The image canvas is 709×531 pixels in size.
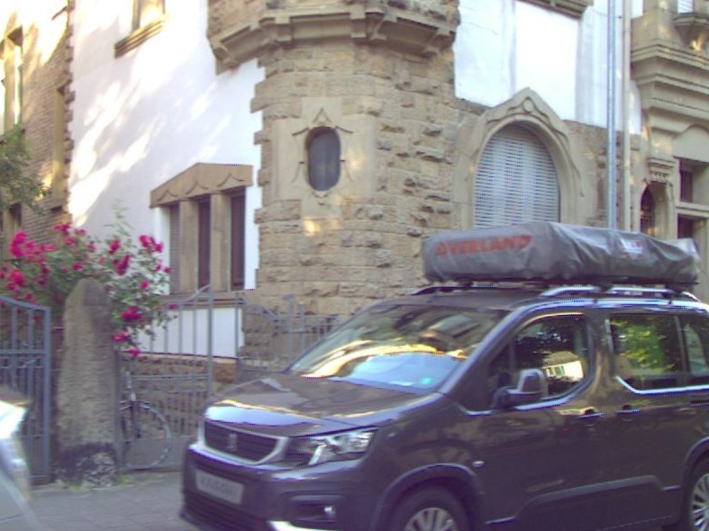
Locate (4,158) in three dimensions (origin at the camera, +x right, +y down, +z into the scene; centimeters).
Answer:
(-608, -181, 1477)

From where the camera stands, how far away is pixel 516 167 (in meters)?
12.0

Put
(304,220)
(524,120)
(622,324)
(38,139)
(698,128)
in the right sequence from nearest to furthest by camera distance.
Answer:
1. (622,324)
2. (304,220)
3. (524,120)
4. (698,128)
5. (38,139)

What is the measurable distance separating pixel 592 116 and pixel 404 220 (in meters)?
3.75

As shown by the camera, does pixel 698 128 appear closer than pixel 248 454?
No

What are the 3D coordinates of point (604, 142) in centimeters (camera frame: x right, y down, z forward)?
(321, -153, 1246)

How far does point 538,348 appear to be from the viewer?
302 inches

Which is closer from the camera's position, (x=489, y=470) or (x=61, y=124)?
(x=489, y=470)

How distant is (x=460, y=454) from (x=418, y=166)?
570 centimetres

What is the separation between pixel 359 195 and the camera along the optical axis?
9950 mm

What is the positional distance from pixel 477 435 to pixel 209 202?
655 cm

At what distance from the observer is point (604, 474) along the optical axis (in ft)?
20.4

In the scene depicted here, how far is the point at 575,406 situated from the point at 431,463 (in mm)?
1315

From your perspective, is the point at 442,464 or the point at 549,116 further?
the point at 549,116

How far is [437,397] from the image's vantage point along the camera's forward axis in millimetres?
5204

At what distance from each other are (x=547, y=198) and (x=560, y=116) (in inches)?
40.0

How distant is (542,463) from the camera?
585 cm

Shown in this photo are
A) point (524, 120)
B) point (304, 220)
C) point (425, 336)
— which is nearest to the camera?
point (425, 336)

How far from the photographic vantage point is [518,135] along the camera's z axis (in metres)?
12.0

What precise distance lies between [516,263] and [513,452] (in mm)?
1344

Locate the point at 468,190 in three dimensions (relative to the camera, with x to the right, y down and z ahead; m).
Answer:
(1.35, -0.87, 11.38)

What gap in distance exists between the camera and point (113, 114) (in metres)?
13.3

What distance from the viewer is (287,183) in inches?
392
